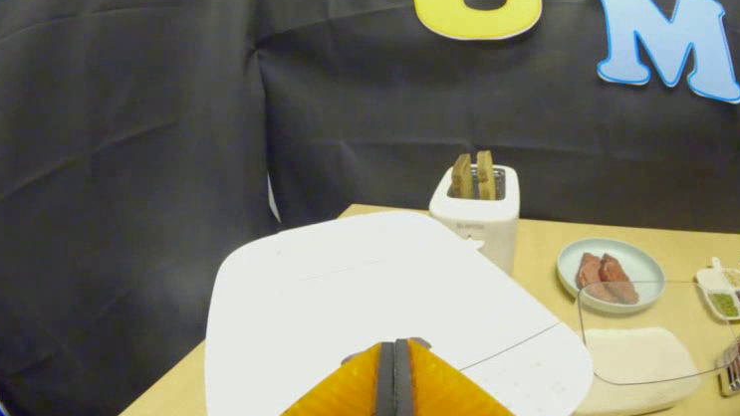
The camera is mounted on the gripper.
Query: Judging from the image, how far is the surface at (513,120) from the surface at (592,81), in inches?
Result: 8.4
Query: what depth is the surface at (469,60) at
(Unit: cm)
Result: 60.1
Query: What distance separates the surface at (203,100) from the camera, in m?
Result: 0.747
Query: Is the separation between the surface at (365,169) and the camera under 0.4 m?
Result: No
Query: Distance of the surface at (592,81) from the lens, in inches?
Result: 19.6
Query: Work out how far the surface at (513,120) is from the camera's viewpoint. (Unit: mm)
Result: 625
